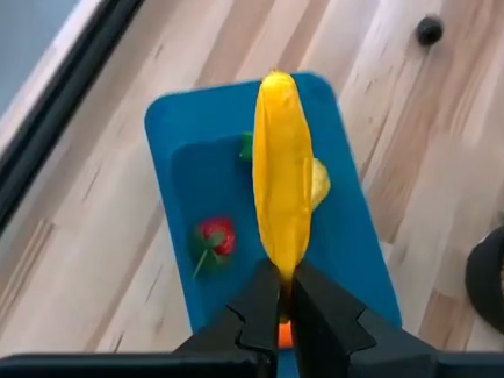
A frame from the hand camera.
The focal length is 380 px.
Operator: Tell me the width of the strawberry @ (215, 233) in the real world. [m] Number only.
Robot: 0.028
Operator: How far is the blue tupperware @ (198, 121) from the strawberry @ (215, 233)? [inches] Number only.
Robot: 3.2
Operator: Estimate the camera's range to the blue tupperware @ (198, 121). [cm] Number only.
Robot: 27.3
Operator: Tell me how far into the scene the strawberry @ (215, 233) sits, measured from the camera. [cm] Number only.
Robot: 26.0
